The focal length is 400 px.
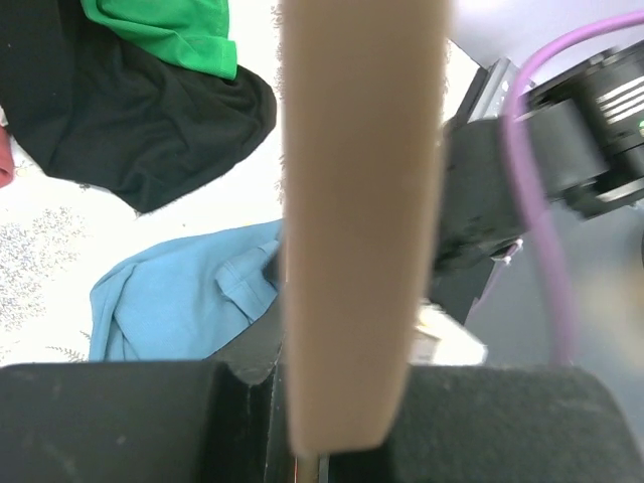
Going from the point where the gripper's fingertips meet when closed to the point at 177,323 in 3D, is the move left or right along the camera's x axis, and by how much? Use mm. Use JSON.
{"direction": "left", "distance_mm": 123}

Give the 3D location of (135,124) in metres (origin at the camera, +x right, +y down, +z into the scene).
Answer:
(-0.173, -0.117, 0.380)

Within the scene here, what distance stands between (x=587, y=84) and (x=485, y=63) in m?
0.51

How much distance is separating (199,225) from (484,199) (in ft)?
0.98

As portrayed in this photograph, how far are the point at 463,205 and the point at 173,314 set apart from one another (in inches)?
10.89

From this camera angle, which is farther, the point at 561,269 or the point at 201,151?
the point at 561,269

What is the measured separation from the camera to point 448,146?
0.18 meters

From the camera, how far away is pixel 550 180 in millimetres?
166

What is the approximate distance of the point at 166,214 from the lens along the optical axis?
0.39m

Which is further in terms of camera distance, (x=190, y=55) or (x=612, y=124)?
(x=190, y=55)

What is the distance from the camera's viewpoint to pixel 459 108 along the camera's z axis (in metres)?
0.59

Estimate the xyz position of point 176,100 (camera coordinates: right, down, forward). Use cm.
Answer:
(-13.2, -13.9, 37.7)

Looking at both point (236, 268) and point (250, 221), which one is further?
point (250, 221)

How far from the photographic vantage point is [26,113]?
0.33 meters

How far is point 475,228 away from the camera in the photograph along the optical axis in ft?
0.59

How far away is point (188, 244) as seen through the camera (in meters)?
0.38

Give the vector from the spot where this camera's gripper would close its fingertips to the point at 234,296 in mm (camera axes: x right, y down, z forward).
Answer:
(-69, 28, 204)

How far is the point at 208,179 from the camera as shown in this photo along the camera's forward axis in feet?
1.36

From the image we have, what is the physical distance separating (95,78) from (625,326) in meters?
0.78

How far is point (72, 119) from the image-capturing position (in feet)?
1.18

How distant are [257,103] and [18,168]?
240 mm

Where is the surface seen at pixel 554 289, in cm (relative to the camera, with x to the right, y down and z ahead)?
(34.8, 6.4, 56.5)

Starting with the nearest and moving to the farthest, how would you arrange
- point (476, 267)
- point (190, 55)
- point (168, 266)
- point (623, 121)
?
point (623, 121), point (168, 266), point (190, 55), point (476, 267)

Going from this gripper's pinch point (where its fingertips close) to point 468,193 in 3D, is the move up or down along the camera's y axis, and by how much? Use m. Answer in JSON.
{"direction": "up", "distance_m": 0.041}

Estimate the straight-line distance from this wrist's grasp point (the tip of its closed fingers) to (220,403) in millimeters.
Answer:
107

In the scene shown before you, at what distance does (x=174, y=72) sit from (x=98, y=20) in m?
0.08

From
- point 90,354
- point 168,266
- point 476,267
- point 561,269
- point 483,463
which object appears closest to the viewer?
point 483,463
